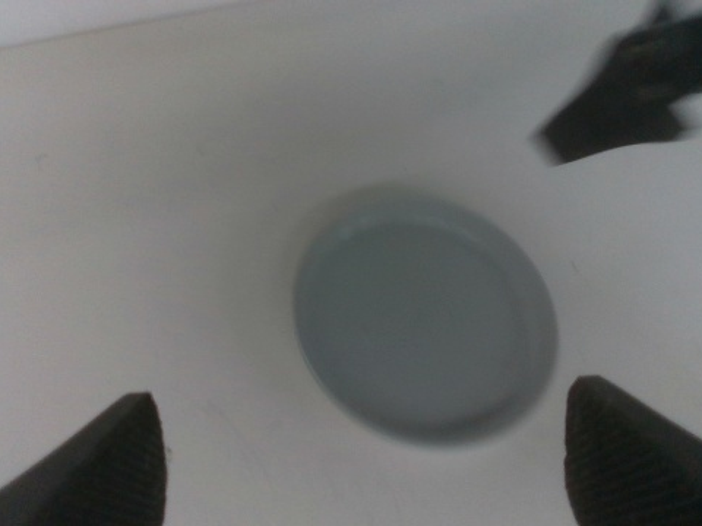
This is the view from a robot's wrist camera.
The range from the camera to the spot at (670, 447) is 89 mm.
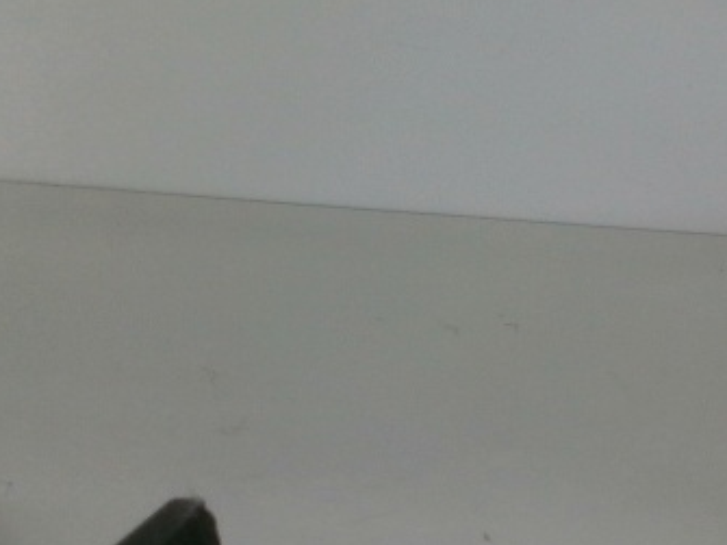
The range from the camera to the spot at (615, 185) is 581 mm.
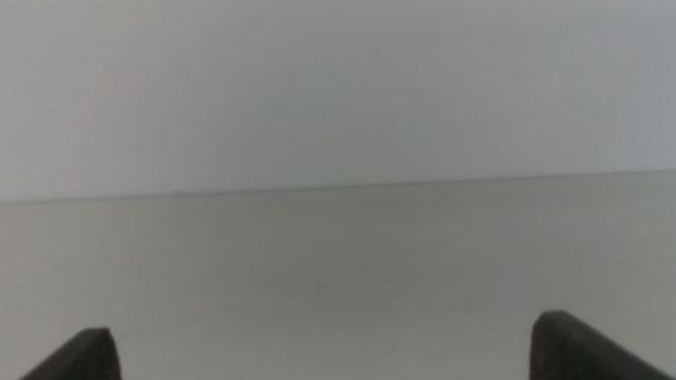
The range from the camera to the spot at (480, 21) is 586 mm.
